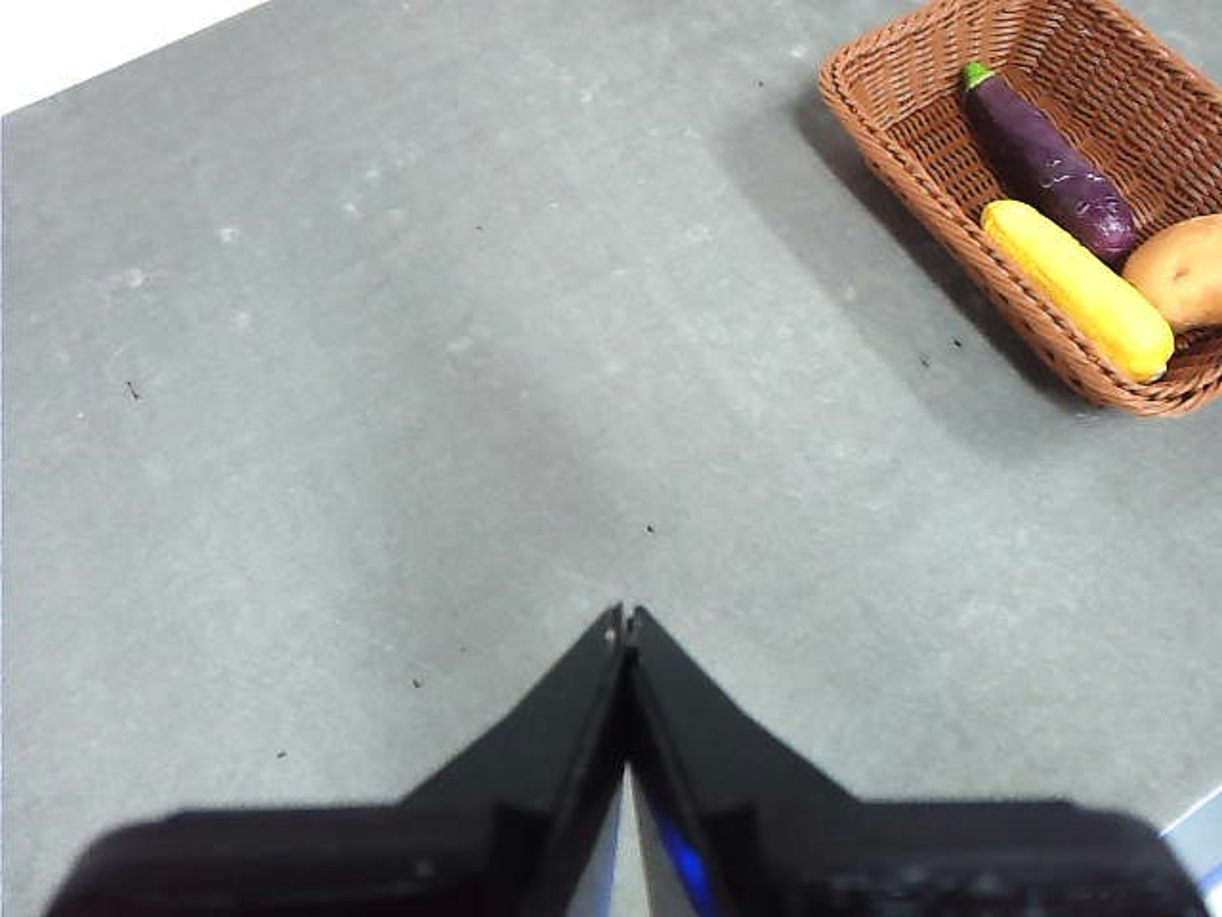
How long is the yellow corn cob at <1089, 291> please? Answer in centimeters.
About 12.9 centimeters.

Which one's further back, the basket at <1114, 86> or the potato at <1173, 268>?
The farther one is the basket.

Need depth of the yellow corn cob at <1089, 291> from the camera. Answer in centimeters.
It's 45.6 centimeters away.

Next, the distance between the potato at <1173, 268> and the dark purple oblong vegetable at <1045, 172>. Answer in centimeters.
About 9.9 centimeters, straight-line.

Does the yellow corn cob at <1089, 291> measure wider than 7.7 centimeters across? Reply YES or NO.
NO

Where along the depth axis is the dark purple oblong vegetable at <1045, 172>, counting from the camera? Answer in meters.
Depth: 0.515 meters.

